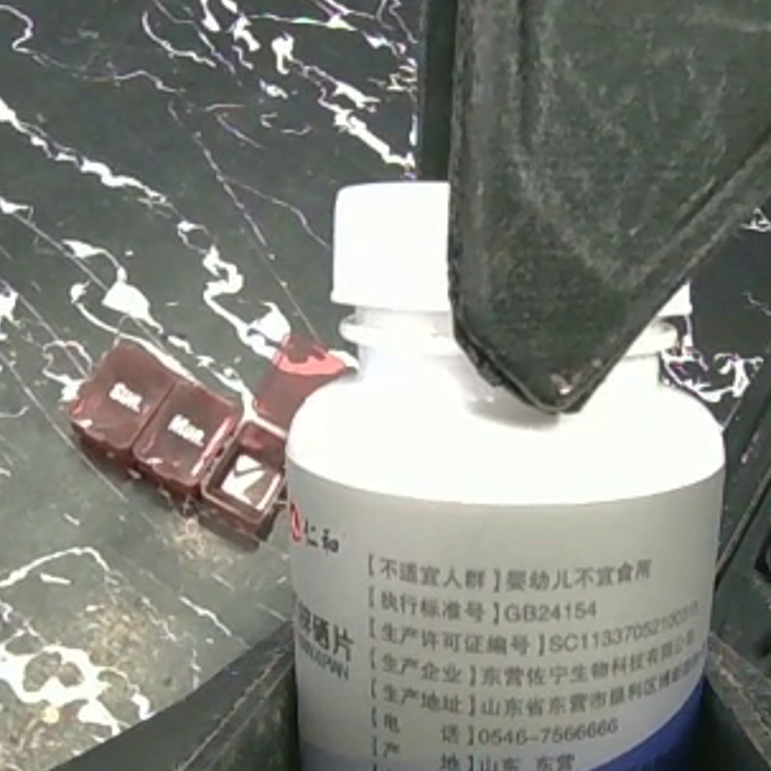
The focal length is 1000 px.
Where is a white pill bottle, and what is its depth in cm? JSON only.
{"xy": [505, 563], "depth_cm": 9.7}
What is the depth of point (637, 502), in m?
0.098
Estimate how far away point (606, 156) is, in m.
0.087
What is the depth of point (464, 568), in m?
0.097
